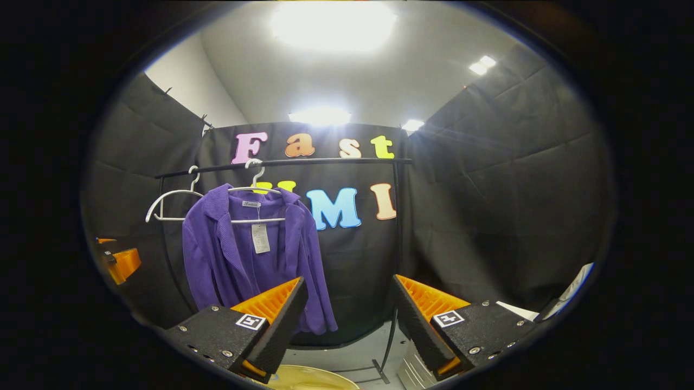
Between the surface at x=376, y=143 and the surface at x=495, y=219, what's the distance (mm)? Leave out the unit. 1111
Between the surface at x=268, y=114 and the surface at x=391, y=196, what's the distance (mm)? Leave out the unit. 2676
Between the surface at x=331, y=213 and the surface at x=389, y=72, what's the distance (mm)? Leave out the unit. 2312
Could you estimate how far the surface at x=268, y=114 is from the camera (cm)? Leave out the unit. 247.7
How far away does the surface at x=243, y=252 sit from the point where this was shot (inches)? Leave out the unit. 15.4
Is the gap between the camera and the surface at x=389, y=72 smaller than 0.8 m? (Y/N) N
